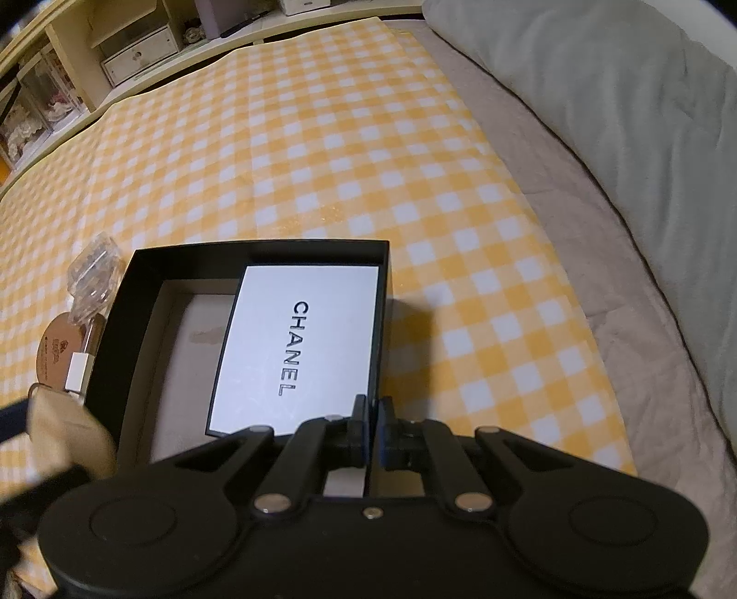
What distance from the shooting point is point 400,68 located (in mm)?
368

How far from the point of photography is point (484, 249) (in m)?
0.260

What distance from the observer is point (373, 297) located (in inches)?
7.76

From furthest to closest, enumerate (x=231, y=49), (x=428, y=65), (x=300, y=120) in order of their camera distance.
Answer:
(x=231, y=49) → (x=428, y=65) → (x=300, y=120)

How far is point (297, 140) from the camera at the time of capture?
12.80 inches

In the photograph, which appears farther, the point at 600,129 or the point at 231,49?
the point at 231,49

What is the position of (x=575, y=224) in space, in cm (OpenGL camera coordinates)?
(18.8, 8.9, -27.2)

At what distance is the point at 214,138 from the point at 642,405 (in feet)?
1.708

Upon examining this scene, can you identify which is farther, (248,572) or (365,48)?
(365,48)

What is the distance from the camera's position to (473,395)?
8.56 inches

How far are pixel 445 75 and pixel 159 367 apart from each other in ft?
1.554

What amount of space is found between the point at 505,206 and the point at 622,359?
16.5cm

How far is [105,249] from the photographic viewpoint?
0.982 feet

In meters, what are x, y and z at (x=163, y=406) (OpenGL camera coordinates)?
(-0.170, -0.070, -0.230)

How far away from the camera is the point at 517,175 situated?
0.297 metres

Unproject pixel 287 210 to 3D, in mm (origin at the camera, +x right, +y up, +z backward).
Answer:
(-79, 98, -290)

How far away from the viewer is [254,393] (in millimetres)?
179

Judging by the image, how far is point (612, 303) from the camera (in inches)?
9.37

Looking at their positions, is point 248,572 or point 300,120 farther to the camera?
point 300,120

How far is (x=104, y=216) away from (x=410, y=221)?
0.386 meters

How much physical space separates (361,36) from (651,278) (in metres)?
0.526

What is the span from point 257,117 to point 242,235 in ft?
0.600

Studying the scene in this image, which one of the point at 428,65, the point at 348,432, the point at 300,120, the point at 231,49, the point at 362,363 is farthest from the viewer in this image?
the point at 231,49
